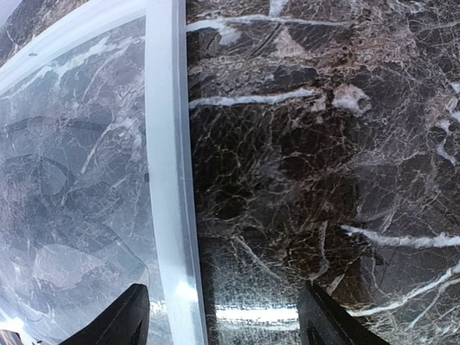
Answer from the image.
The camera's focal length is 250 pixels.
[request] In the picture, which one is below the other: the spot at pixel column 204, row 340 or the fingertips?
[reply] the spot at pixel column 204, row 340
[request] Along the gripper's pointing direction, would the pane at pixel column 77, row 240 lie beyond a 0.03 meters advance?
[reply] yes
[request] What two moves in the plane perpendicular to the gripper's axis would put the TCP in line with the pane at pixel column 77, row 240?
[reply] 0.108 meters to the left, 0.024 meters down
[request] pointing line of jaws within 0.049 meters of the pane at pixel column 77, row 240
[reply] no
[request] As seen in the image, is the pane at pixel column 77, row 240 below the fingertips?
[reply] no
